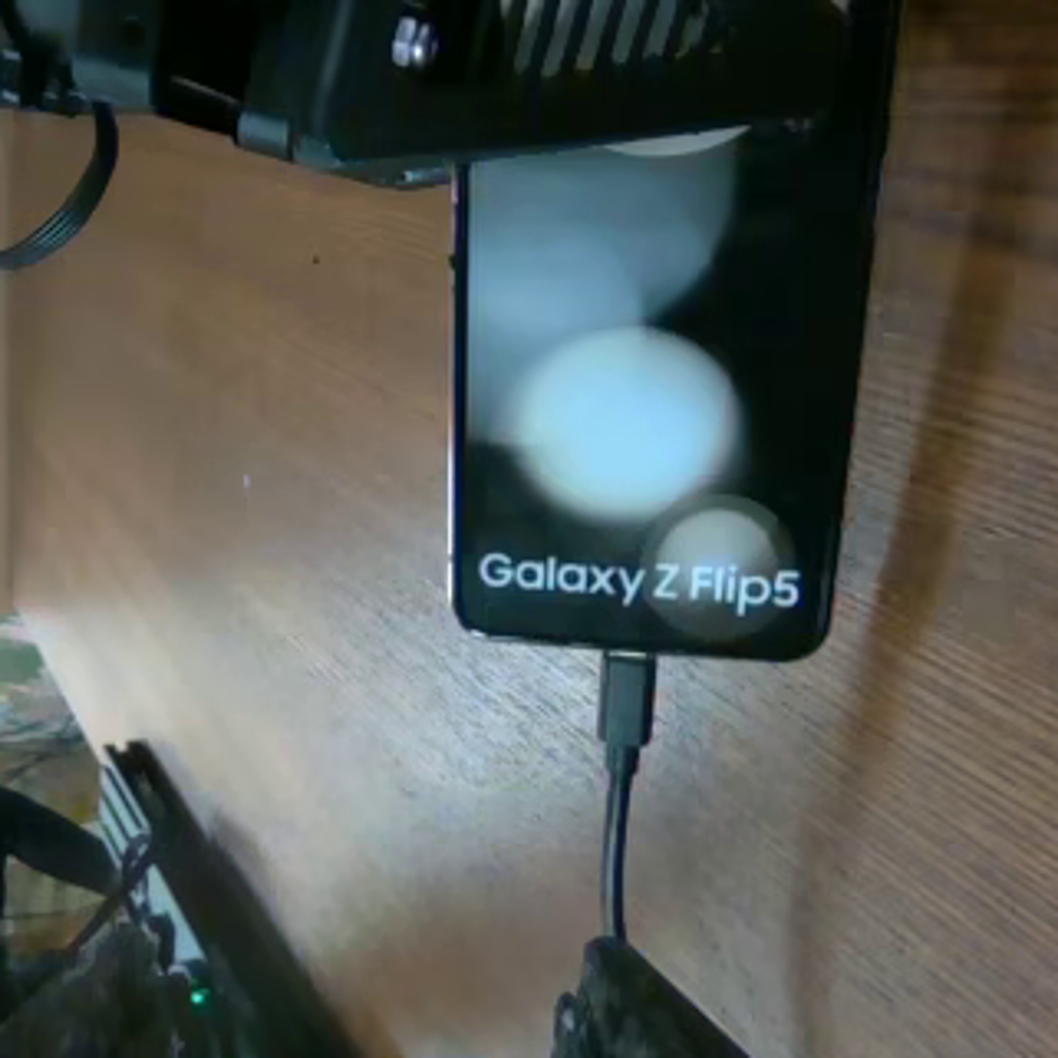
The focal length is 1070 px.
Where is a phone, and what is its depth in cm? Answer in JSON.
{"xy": [664, 258], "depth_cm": 18.1}
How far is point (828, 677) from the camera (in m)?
0.21
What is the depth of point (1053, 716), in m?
0.17
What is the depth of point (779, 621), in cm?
19.3
